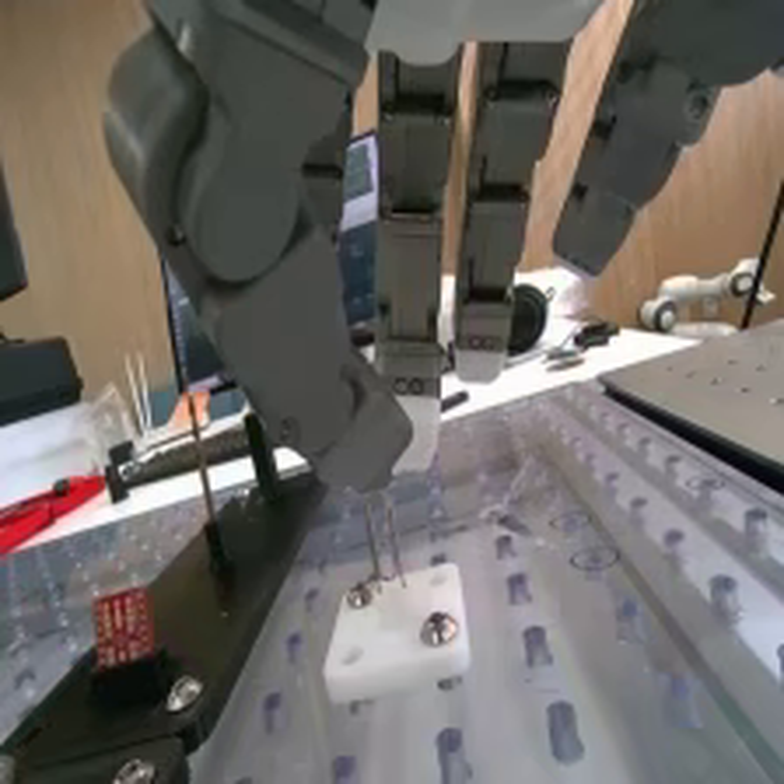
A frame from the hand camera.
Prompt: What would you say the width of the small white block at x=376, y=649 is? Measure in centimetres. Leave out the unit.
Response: 3.8

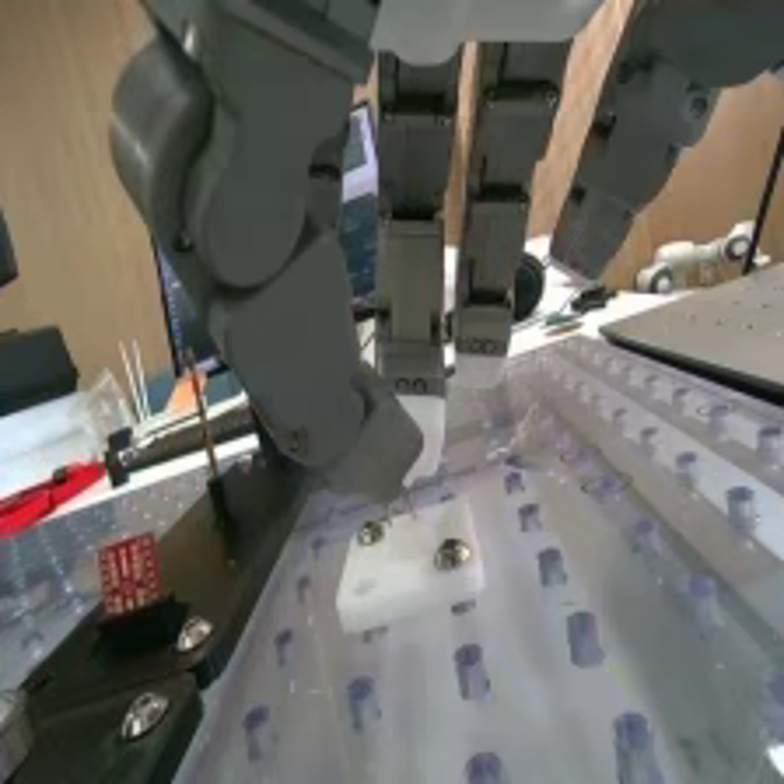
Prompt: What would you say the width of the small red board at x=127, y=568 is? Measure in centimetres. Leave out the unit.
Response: 1.8

